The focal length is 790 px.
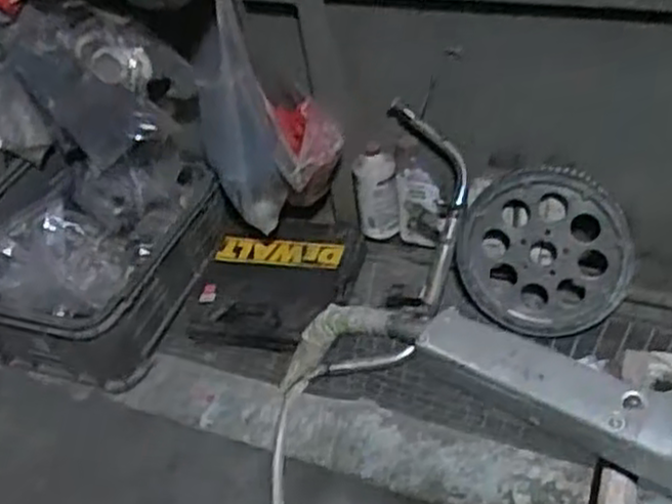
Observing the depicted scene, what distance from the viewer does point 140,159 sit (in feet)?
4.998

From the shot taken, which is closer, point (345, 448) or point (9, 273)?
point (345, 448)

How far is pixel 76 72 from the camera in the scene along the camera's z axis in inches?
56.07

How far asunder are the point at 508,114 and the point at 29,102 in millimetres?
885

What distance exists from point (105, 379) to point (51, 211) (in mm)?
372

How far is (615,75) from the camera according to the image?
1316 mm

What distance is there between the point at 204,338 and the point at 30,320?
30.4 cm

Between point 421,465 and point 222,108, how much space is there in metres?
0.720

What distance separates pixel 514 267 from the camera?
1.424 m

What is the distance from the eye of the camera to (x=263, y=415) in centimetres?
139.5

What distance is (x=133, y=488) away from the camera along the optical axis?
1.286 metres

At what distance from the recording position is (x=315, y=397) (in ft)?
4.545

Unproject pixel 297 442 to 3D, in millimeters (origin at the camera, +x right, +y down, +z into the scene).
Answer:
(-65, 321, 1341)

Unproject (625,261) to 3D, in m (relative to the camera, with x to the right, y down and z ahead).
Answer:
(0.495, 0.017, 1.342)

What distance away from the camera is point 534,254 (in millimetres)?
1405

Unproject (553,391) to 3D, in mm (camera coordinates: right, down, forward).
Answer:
(125, 81, 453)

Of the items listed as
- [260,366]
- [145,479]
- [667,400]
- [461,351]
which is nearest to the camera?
[667,400]

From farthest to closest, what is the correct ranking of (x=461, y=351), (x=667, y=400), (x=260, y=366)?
1. (x=260, y=366)
2. (x=461, y=351)
3. (x=667, y=400)

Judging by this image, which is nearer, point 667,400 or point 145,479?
point 667,400

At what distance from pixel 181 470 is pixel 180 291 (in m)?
0.383

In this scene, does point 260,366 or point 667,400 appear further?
point 260,366

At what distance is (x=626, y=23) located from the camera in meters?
1.212

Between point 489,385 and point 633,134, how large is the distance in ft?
3.612
